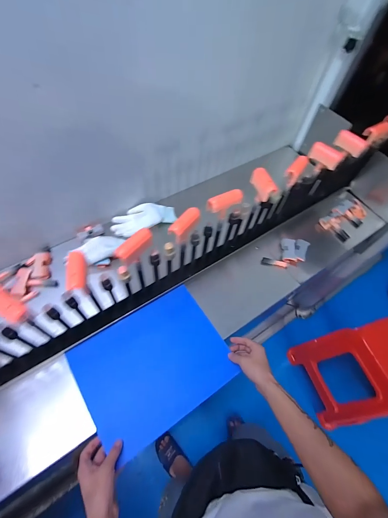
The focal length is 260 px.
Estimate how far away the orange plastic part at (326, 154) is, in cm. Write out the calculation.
Endpoints: (310, 148), (340, 163)
Actual size ≈ 9.0 cm
Size in the image = √((340 - 310)² + (163 - 148)²) = 34 px
Depth = focal length × actual size / size in the image = 260 × 9.0 / 34 = 68.8 cm
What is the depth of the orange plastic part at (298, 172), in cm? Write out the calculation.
Endpoints: (307, 157), (286, 184)
Actual size ≈ 8.8 cm
Size in the image = √((307 - 286)² + (184 - 157)²) = 34 px
Depth = focal length × actual size / size in the image = 260 × 8.8 / 34 = 67.3 cm
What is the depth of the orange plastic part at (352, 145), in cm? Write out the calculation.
Endpoints: (338, 133), (364, 151)
Actual size ≈ 9.2 cm
Size in the image = √((364 - 338)² + (151 - 133)²) = 32 px
Depth = focal length × actual size / size in the image = 260 × 9.2 / 32 = 74.8 cm
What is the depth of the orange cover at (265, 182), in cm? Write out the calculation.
Endpoints: (256, 168), (272, 198)
Actual size ≈ 8.2 cm
Size in the image = √((272 - 256)² + (198 - 168)²) = 34 px
Depth = focal length × actual size / size in the image = 260 × 8.2 / 34 = 62.7 cm
